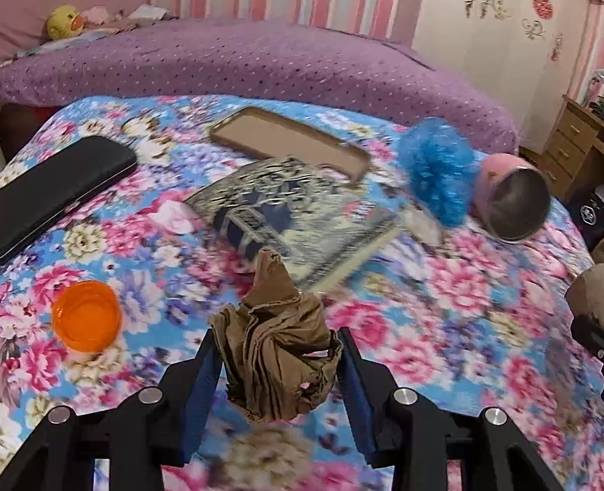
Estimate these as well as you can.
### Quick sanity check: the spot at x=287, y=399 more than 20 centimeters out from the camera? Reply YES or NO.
NO

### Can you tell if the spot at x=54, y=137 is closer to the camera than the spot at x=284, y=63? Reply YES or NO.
YES

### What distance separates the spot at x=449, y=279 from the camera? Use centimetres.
20.8 centimeters

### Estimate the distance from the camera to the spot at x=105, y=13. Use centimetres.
132.3 centimeters

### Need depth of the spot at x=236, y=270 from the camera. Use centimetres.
18.3 centimeters

